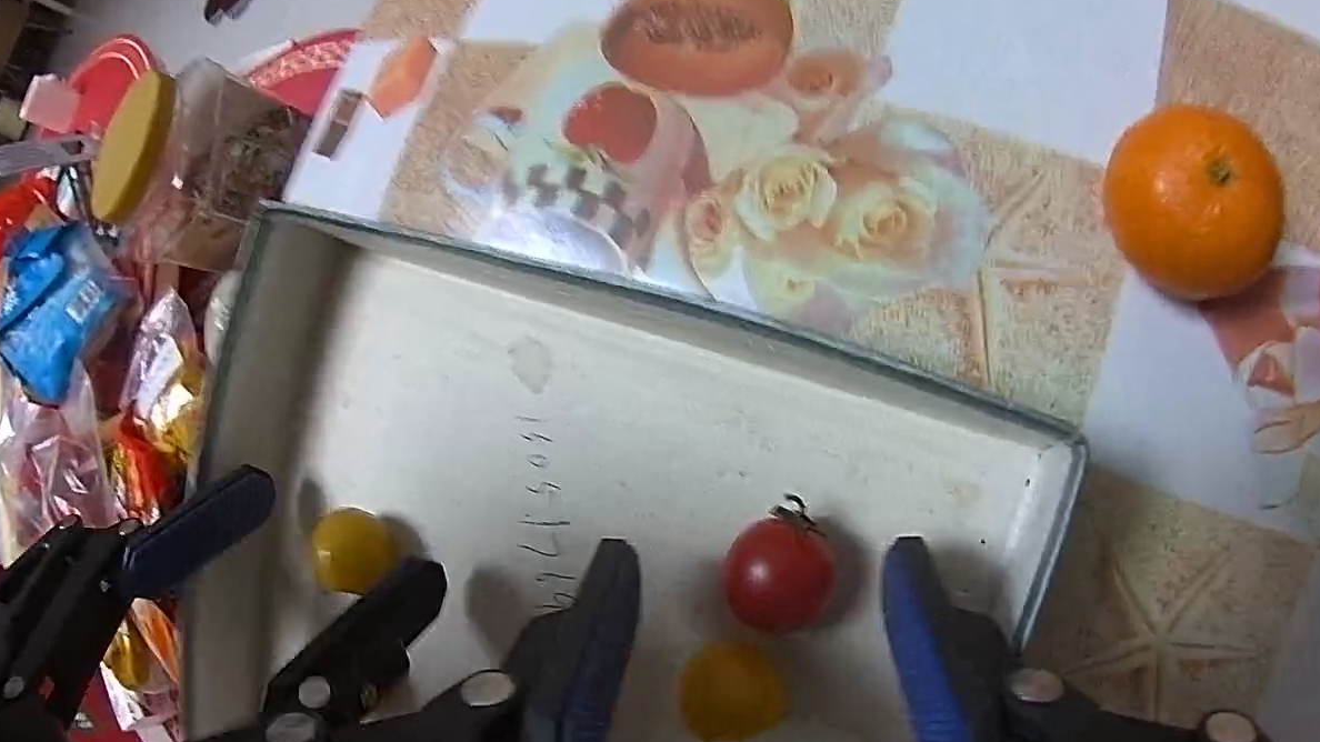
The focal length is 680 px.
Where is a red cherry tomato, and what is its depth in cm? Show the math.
Location: (777, 568)
Opposite edges: (745, 529), (816, 620)
Size in the image = sqrt((816 - 745)^2 + (620 - 529)^2) = 115 px
Actual size: about 2.2 cm
Depth = focal length * actual size / size in the image = 680 * 2.2 / 115 = 13.0 cm
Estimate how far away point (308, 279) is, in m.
0.172
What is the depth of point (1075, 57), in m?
0.135
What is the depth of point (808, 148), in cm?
14.9
